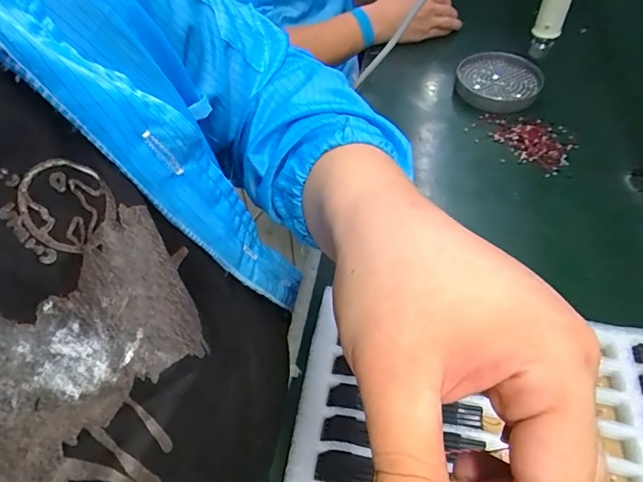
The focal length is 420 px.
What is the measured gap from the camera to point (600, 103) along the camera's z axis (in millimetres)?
824

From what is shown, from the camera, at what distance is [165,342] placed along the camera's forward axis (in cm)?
19.7

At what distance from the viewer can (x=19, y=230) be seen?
0.150 meters

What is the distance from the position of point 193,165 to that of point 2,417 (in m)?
0.125

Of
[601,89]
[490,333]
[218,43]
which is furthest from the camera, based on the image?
[601,89]

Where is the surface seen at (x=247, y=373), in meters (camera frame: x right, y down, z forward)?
(-0.050, 0.090, 0.285)

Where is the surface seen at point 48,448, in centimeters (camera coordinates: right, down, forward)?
(-11.0, 8.4, 16.8)

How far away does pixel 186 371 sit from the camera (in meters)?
0.205

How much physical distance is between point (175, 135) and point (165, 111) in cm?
1.0

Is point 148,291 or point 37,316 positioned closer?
point 37,316

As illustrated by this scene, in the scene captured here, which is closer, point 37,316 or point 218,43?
point 37,316

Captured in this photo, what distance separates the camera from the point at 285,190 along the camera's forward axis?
9.61 inches

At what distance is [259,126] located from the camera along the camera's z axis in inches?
11.30

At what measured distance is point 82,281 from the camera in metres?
0.169

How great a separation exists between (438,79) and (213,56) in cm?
46.4

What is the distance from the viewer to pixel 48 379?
0.165 metres

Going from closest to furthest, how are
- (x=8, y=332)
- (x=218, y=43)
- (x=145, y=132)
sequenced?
(x=8, y=332) → (x=145, y=132) → (x=218, y=43)

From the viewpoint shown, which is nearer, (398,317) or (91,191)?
(398,317)

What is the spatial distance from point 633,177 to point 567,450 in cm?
51.7

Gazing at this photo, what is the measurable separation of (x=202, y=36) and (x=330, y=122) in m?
0.097

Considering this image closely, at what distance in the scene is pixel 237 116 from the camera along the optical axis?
29.9cm

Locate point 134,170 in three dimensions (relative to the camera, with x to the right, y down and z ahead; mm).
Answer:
(-80, -30, 178)

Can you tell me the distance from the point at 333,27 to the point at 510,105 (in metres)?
0.312
